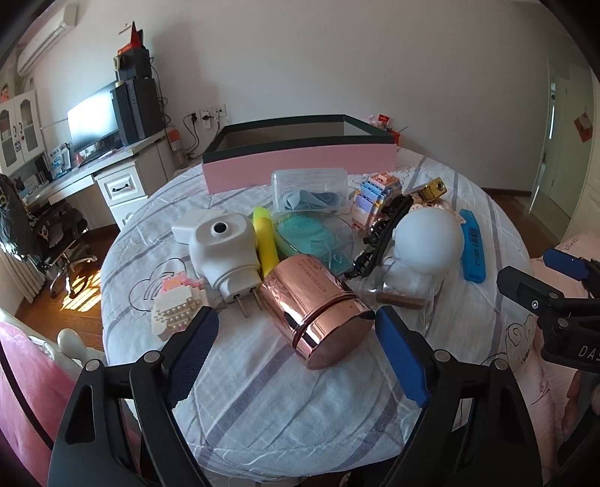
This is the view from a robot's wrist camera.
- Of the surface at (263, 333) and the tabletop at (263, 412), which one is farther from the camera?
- The surface at (263, 333).
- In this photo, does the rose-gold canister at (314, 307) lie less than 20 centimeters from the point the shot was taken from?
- Yes.
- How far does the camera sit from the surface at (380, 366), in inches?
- Approximately 4.4 inches.
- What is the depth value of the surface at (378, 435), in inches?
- Approximately 3.2 inches.
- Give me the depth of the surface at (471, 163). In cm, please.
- Approximately 154.6 centimeters.
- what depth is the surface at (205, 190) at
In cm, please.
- Approximately 31.8 centimeters.
